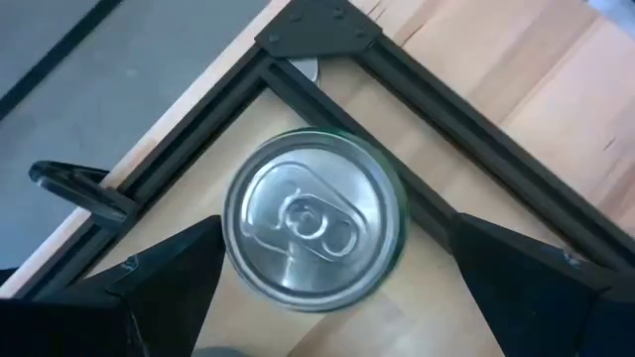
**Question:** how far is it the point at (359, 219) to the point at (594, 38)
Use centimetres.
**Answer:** 22.2 centimetres

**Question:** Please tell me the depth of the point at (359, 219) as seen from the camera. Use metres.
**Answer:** 0.103 metres

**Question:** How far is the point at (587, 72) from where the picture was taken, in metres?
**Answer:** 0.203 metres

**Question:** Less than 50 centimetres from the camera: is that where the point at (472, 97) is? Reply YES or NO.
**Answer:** YES

